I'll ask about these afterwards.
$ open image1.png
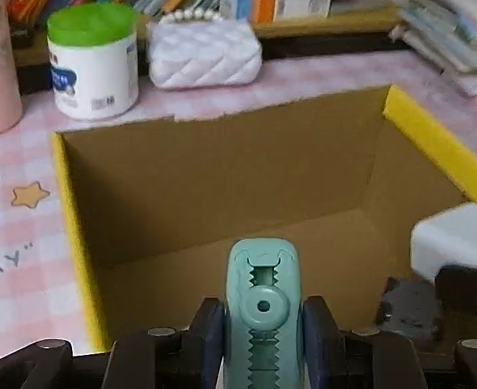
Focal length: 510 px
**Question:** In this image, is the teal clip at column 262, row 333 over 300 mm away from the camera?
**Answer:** No.

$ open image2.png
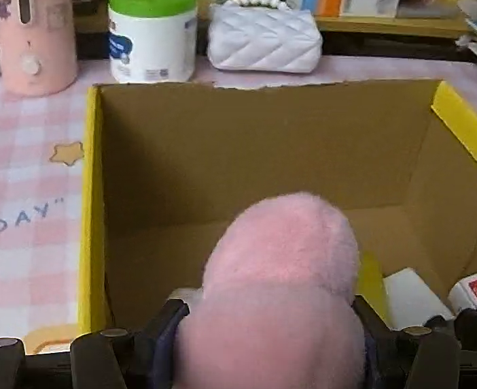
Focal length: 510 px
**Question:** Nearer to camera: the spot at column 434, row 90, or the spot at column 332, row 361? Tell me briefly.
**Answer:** the spot at column 332, row 361

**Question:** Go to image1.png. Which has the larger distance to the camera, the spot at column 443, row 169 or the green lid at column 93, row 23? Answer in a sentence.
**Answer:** That's the green lid at column 93, row 23.

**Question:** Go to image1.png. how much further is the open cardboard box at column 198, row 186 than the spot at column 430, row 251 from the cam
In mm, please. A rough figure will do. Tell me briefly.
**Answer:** By about 147 mm.

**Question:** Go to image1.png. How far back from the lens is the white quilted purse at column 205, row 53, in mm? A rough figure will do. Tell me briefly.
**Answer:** 535 mm, roughly.

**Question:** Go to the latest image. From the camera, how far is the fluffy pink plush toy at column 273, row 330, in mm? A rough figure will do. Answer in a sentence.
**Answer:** Its depth is about 110 mm.

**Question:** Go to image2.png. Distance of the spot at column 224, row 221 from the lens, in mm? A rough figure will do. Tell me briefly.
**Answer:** Maybe 377 mm.

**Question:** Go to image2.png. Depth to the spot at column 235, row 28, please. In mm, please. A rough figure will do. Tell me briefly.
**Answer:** Estimated at 530 mm.

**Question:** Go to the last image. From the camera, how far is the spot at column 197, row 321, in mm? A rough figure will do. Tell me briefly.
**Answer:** 119 mm.

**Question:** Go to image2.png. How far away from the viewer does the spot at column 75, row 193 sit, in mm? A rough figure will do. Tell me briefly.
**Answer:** Looks like 391 mm.

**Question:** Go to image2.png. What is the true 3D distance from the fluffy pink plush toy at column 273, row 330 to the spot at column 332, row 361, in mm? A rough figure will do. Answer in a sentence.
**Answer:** I get 15 mm.

